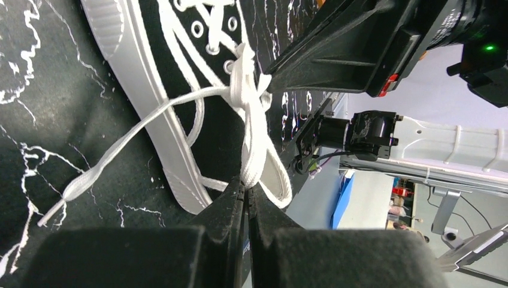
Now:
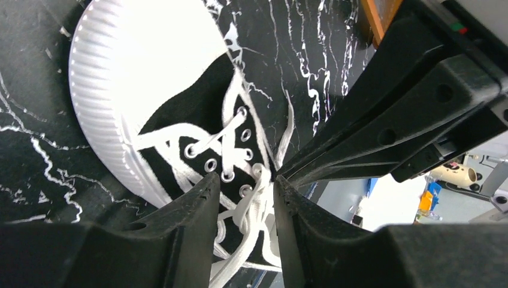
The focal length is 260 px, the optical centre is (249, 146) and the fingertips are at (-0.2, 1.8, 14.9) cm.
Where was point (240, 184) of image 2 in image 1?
[224, 59]
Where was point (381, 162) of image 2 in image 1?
[359, 61]
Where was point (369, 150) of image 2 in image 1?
[354, 21]
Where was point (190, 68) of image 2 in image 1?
out of view
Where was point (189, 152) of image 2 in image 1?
[178, 2]
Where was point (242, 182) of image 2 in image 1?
[227, 58]
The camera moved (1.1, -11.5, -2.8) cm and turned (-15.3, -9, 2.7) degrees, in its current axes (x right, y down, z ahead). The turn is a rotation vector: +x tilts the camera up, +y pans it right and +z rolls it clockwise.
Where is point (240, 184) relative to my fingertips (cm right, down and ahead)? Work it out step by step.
Match in image 1: (224, 59)
Lens distortion: small
Corrected for the turn = (224, 59) rotated by (15.3, 9, -2.7) degrees = (258, -27)
Shift in y = -27 - 184 = -211 px
Pixels from centre = -27 - 146 = -173 px
Depth = (focal length · move down - pixels from centre · move ahead) / shift = (260 · (-11.5) - (-173) · (-2.8)) / (-211) = (-2990 - 484.4) / (-211) = -3474.4 / (-211) = 16.5 cm
Right of the camera = (x - centre x) · depth / focal length = (240 - 249) · 16.5 / 260 = -0.6 cm
Down from the camera = (y - centre y) · depth / focal length = (184 - 146) · 16.5 / 260 = 2.4 cm
From the fingertips = (right, down, depth) - fingertips = (-0.6, 2.4, 16.5) - (-0.2, 1.8, 14.9) = (-0.4, 0.6, 1.6) cm
Would closing now pinch that exact spot? maybe
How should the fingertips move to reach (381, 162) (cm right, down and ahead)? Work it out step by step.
Match in image 1: (359, 61)
Lens distortion: small
Corrected for the turn = (359, 61) rotated by (15.3, 9, -2.7) degrees = (426, -47)
Shift in y = -47 - 162 = -209 px
Pixels from centre = -47 - 146 = -193 px
Depth = (focal length · move down - pixels from centre · move ahead) / shift = (260 · (-11.5) - (-193) · (-2.8)) / (-209) = (-2990 - 540.4) / (-209) = -3530.4 / (-209) = 16.9 cm
Right of the camera = (x - centre x) · depth / focal length = (381 - 249) · 16.9 / 260 = 8.6 cm
Down from the camera = (y - centre y) · depth / focal length = (162 - 146) · 16.9 / 260 = 1.0 cm
From the fingertips = (right, down, depth) - fingertips = (8.6, 1.0, 16.9) - (-0.2, 1.8, 14.9) = (8.8, -0.8, 2.0) cm
Would closing now pinch that exact spot? no
